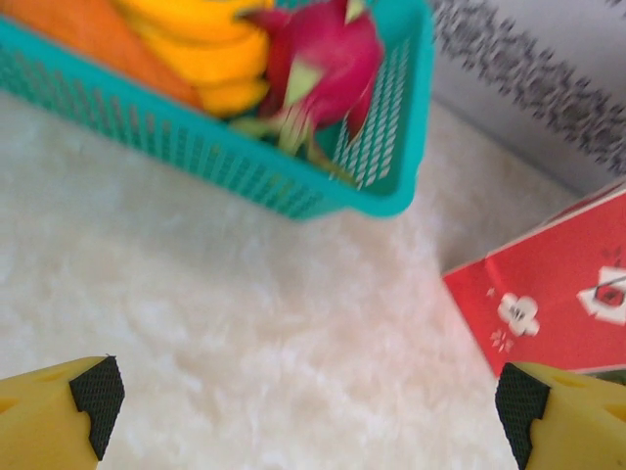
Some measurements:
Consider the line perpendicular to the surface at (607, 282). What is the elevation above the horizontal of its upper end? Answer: 3°
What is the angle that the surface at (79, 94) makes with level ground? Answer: 74°
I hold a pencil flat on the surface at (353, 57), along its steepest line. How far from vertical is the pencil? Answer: 62°
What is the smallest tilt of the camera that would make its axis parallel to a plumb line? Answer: 34°
